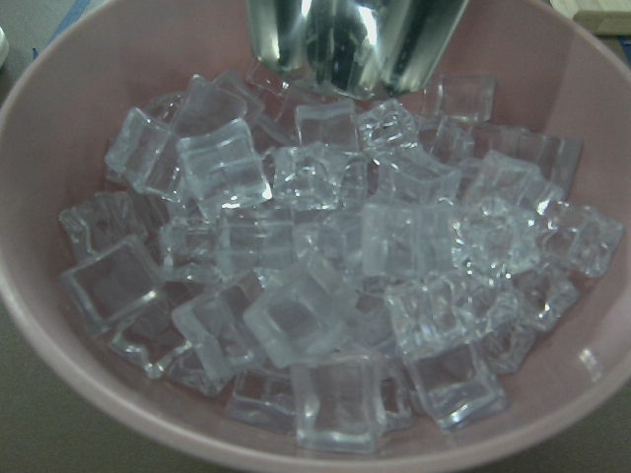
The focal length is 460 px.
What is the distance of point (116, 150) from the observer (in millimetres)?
162

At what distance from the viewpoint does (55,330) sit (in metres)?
0.107

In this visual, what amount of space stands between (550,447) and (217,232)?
152mm

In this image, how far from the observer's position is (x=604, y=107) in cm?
16.2

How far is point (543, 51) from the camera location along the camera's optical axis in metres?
0.179

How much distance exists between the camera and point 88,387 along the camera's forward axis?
0.092 metres

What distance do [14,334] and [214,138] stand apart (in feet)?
0.423

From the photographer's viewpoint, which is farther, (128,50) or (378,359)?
(128,50)

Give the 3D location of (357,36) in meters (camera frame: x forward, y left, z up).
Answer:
(0.134, -0.012, 0.059)

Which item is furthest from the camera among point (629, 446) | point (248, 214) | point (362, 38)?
point (629, 446)

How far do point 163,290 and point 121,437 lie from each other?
7.3 cm

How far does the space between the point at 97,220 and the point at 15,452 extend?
0.327ft

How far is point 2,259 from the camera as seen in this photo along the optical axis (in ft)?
0.357

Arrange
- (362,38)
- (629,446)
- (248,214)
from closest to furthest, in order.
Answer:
(362,38), (248,214), (629,446)

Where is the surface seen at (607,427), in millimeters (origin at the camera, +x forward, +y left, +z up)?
(183, -117, -75)

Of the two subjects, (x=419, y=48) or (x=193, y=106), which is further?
(x=193, y=106)

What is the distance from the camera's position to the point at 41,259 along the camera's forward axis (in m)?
0.129

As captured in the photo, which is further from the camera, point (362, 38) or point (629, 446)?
point (629, 446)

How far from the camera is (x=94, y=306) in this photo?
135 mm

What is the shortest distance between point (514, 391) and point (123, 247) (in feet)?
0.411

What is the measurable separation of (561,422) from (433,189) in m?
0.093

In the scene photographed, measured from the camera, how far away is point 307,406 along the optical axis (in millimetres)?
133

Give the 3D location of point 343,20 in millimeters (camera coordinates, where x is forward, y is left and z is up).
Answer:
(132, -8, 63)
